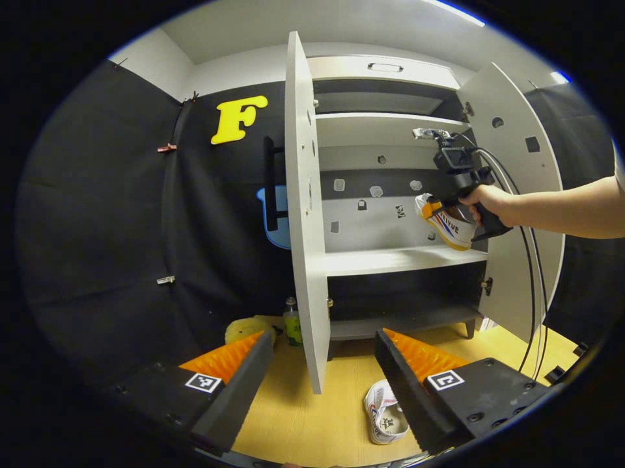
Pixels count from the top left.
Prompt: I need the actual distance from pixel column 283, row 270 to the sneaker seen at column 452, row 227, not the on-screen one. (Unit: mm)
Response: 674 millimetres

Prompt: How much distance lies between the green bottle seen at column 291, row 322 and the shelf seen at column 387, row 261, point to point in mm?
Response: 362 millimetres

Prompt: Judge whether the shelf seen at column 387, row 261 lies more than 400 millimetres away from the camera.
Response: yes

